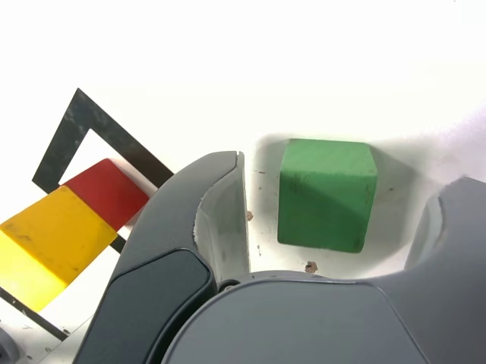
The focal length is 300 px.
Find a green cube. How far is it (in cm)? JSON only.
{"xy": [328, 177], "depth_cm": 12.2}
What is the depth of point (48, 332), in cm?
33.4
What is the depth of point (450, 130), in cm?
13.8
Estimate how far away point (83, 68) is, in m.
0.172
